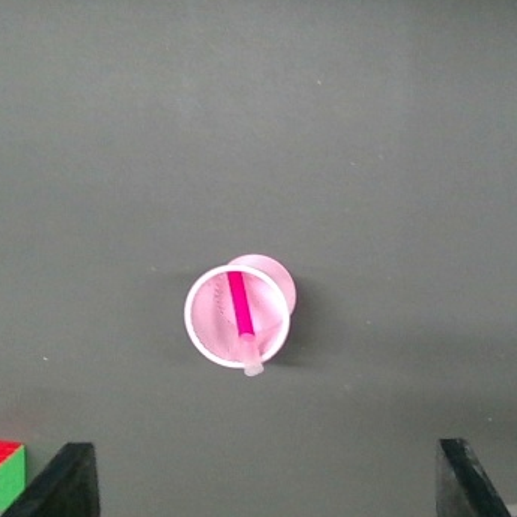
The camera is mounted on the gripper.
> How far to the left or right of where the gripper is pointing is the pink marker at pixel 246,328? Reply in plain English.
The sideways correction needed to align the end effector with the pink marker at pixel 246,328 is 1.7 inches left.
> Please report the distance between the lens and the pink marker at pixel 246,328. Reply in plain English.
In this image, the depth of the pink marker at pixel 246,328 is roughly 20.3 inches.
